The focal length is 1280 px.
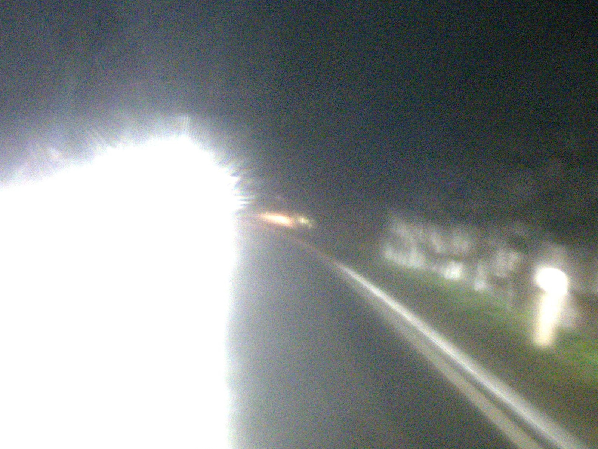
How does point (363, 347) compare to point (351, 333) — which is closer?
point (363, 347)

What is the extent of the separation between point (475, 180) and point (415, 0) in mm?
43082

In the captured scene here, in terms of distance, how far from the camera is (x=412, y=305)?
17826 mm

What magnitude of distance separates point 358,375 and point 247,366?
107cm

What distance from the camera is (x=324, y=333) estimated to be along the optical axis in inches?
588

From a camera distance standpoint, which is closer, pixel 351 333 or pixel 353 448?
pixel 353 448

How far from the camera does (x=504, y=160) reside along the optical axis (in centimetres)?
1786

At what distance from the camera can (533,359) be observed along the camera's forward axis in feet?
37.6

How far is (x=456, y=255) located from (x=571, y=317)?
9.79m

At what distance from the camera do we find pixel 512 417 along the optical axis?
9121 millimetres

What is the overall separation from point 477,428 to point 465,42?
4122cm

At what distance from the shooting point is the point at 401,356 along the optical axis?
12.8 metres

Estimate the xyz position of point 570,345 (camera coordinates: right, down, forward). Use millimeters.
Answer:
(2444, 1084, 11548)

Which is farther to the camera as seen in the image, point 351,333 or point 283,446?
point 351,333

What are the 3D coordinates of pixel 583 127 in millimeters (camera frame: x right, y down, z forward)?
(3054, -1029, 13749)

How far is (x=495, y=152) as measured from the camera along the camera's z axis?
19078 mm

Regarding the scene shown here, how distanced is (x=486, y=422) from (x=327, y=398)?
176 centimetres

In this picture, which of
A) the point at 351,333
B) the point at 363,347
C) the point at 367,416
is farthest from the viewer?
the point at 351,333

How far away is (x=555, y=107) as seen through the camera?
15.1m

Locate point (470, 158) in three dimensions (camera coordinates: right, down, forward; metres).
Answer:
(2.86, -1.09, 21.30)

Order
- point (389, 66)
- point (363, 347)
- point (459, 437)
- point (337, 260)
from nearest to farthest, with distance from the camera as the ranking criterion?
point (459, 437)
point (363, 347)
point (337, 260)
point (389, 66)

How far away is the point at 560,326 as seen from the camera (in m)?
11.6

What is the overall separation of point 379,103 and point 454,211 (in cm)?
4734
